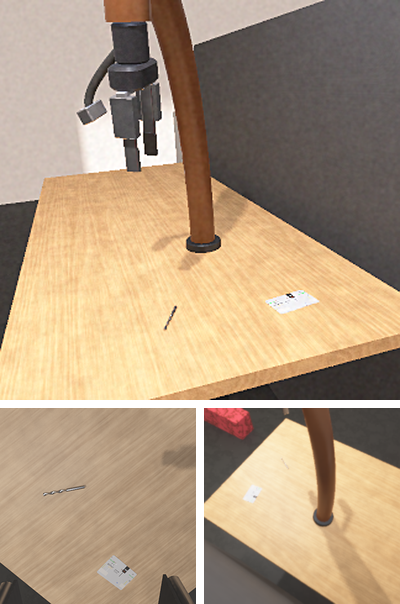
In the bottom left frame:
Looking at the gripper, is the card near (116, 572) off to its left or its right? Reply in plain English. My answer: right.
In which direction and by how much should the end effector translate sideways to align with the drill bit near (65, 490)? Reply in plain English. From here, 42 millimetres left.
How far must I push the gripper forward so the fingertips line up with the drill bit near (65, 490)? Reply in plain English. That'd be 276 millimetres.
